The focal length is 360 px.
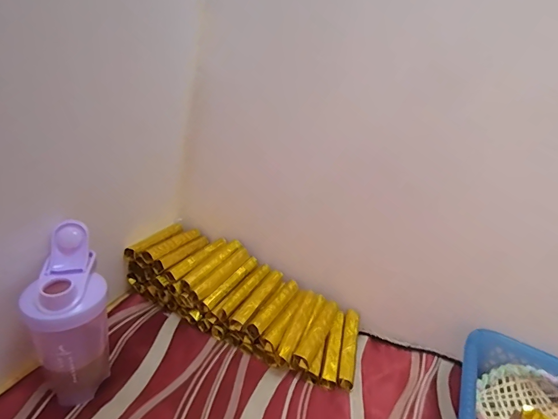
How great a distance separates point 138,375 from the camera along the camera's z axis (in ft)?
1.616

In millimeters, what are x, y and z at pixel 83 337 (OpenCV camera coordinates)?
(-221, 145, 408)

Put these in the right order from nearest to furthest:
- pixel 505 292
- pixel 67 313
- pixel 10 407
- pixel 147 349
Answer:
pixel 67 313
pixel 10 407
pixel 147 349
pixel 505 292

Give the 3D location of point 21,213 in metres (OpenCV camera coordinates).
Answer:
(-0.373, 0.005, 0.519)

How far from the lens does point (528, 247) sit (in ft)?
2.068

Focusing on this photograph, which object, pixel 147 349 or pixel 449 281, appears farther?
pixel 449 281

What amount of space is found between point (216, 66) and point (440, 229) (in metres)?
0.503

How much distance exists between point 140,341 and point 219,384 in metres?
0.142

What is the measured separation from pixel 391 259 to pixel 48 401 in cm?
58.2

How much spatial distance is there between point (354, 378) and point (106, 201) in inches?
19.33

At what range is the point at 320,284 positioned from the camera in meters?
0.722

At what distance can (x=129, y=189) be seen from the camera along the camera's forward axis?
2.096 feet

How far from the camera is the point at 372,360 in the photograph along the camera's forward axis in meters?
0.567

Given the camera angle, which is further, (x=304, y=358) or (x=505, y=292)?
(x=505, y=292)

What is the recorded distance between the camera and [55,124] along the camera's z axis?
415 mm

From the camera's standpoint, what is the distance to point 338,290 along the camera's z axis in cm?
71.1

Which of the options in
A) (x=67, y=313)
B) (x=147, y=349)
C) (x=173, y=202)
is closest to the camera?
(x=67, y=313)

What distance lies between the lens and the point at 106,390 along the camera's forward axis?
46.8 centimetres

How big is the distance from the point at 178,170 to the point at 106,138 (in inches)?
7.63

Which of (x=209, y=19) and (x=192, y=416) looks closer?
(x=192, y=416)

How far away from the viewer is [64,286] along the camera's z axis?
1.292 ft

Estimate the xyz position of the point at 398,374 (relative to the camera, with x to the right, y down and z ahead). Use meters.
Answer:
(0.178, 0.245, 0.543)

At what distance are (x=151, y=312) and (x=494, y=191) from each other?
25.07 inches
